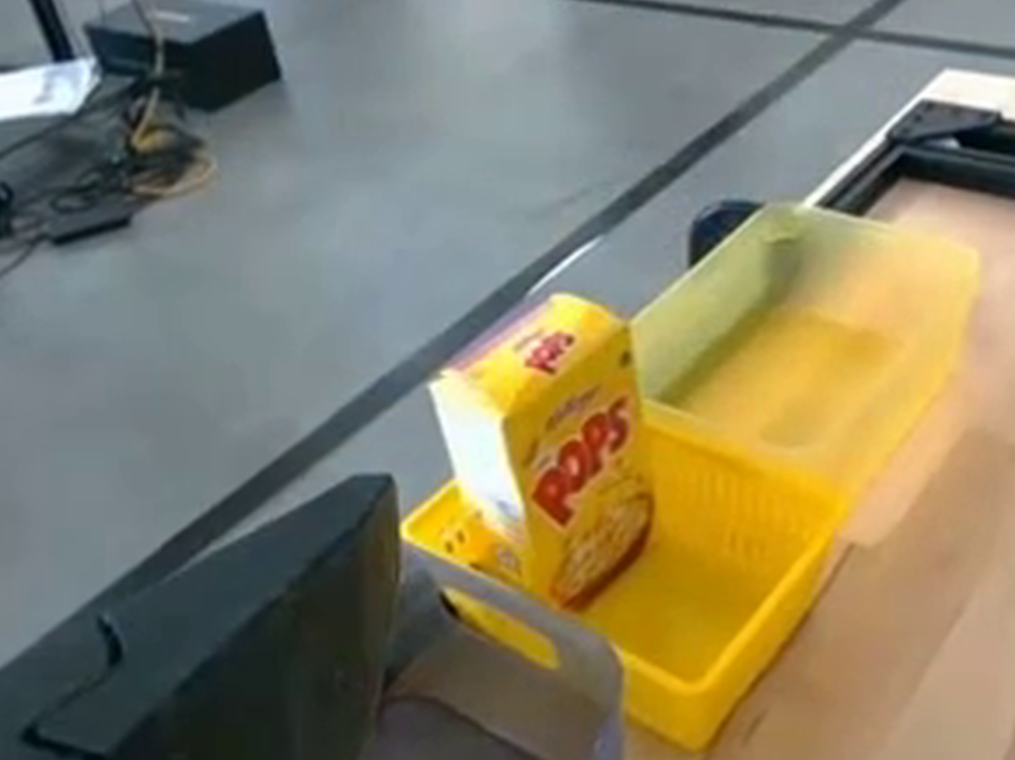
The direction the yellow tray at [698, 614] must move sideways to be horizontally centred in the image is left.
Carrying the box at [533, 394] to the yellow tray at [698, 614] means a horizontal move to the right in the frame.
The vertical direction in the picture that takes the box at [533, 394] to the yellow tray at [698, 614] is down.
